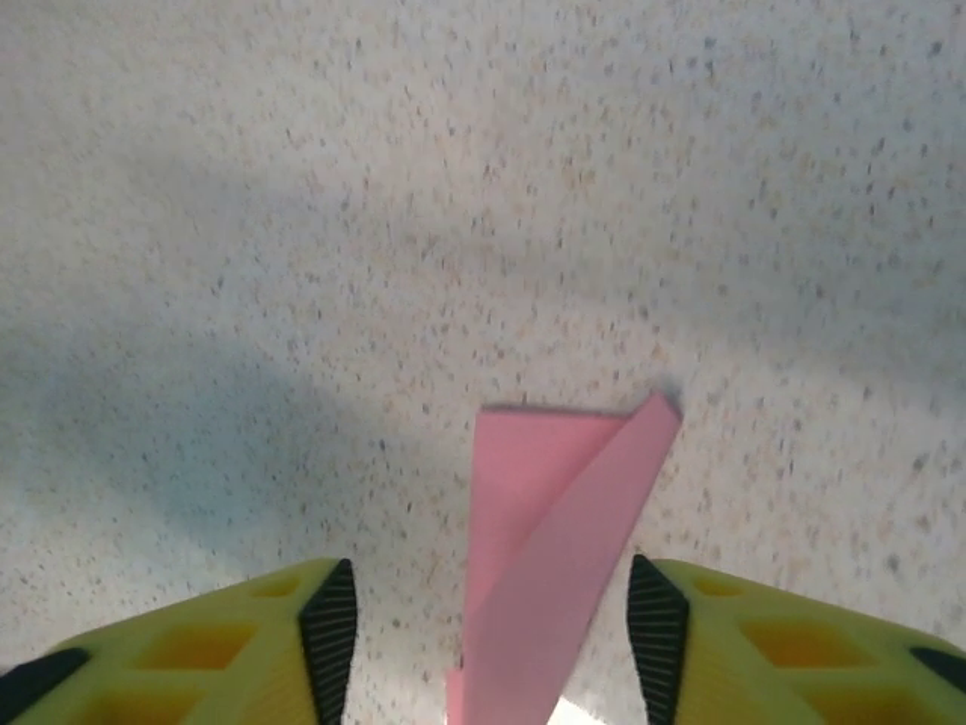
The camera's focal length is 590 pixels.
What's the horizontal offset of the paper seen at <562, 482> from the tool tip in this view in inches? Tell me briefly.
From here, 1 inch to the right.
How much more forward travel do the fingers need to be level with the paper seen at <562, 482> in inches? Tell me briefly.
Estimated 5 inches.
